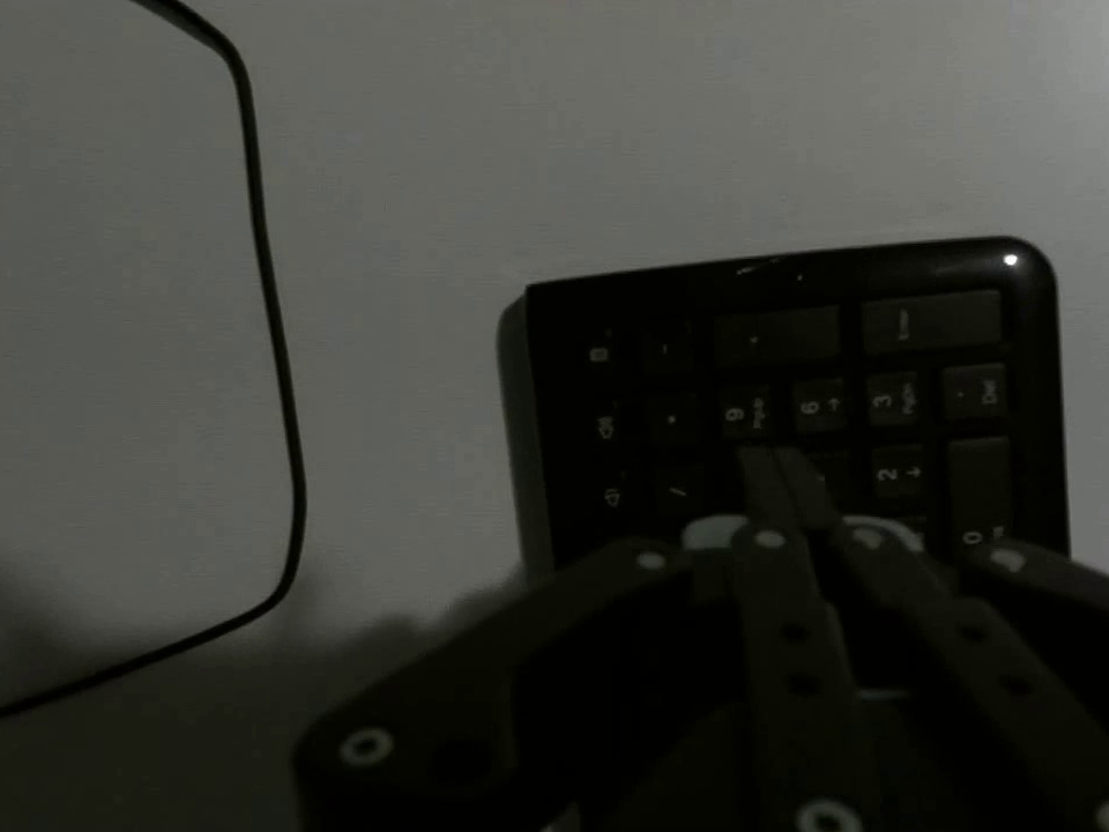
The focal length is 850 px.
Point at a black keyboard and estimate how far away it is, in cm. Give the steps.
Location: (866, 356)
Endpoints: (533, 409), (1059, 393)
Size in pixels = √((1059 − 533)² + (409 − 393)²) = 526 px
Real size ≈ 13.7 cm
Distance from the camera = focal length × real size ÷ size in pixels = 850 × 13.7 ÷ 526 = 22.1 cm
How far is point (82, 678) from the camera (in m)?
0.289
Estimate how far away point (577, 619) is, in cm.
10.7
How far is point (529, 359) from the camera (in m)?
0.229
